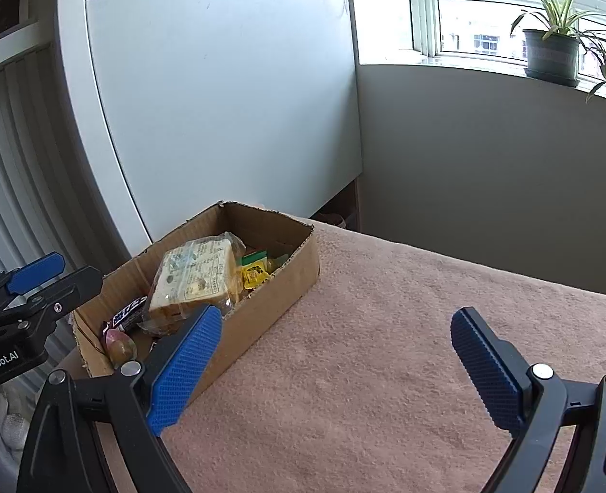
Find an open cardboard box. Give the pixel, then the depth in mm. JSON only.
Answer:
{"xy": [284, 290], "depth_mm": 282}

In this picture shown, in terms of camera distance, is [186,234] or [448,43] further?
[448,43]

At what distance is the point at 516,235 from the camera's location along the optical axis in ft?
2.091

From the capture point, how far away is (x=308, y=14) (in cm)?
47.4

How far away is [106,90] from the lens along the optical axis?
0.861 ft

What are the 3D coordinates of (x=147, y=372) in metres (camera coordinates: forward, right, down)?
(0.072, -0.046, 0.037)

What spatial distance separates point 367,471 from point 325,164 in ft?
2.070

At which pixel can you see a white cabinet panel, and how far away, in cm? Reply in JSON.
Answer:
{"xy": [218, 113], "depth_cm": 41.4}

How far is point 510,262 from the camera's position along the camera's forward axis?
0.688 metres

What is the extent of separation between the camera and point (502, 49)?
2.898ft

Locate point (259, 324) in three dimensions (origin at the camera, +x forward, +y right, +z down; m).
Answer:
(0.269, -0.041, 0.072)

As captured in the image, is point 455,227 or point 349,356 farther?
point 455,227

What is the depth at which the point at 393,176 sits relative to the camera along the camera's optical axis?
786mm

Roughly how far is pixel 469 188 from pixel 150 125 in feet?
2.335

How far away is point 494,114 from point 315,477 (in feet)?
2.366

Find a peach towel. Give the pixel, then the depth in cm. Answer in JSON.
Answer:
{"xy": [380, 378], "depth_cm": 22.5}

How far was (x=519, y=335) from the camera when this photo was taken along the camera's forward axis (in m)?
0.217

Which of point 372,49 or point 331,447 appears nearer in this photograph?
point 331,447

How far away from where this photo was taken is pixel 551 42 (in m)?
0.333

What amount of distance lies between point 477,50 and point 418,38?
11.47 inches

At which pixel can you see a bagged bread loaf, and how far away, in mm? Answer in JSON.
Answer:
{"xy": [192, 278], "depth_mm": 261}
